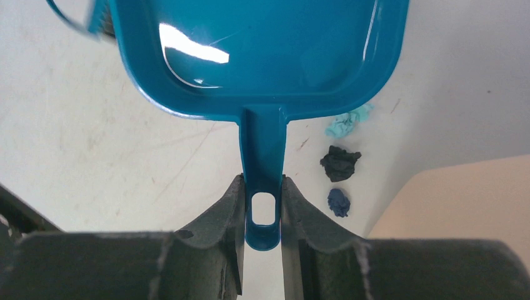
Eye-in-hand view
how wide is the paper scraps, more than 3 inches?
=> No
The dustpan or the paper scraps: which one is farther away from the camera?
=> paper scraps
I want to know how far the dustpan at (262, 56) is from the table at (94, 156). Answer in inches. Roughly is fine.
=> 12
